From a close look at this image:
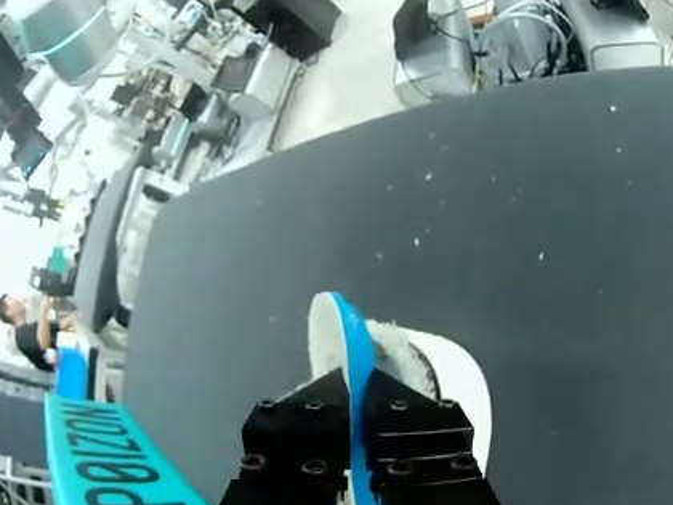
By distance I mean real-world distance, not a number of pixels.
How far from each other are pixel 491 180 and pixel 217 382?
0.937 feet

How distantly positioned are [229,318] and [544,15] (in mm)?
1014

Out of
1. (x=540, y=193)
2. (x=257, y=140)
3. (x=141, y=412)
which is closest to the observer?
(x=540, y=193)

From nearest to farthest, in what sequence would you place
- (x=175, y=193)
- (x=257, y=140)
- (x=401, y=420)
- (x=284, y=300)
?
(x=401, y=420) → (x=284, y=300) → (x=175, y=193) → (x=257, y=140)

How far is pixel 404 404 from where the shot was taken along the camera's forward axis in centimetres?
8.6

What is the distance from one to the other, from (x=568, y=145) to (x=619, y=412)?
0.141m

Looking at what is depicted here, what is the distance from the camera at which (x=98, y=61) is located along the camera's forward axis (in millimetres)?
299

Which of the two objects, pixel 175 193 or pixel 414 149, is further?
pixel 175 193

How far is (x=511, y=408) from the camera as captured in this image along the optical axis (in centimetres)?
13.4

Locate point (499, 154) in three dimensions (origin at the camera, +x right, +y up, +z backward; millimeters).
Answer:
(94, 57, -176)

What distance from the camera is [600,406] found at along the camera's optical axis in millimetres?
105

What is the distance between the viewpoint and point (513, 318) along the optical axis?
0.147 m

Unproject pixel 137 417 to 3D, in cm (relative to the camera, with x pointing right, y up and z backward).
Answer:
(-32.0, -25.9, -42.3)

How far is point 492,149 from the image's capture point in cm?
18.0

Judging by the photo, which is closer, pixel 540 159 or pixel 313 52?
pixel 540 159

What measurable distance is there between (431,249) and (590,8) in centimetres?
94.9

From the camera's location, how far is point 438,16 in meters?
0.845

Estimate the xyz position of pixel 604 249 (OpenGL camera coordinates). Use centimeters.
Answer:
(12.7, 0.1, -12.4)

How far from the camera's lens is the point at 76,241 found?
2.216m

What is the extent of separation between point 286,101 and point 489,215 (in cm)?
188.8

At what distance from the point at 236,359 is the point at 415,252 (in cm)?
18.6

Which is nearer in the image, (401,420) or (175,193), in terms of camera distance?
(401,420)

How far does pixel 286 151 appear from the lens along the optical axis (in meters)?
0.326
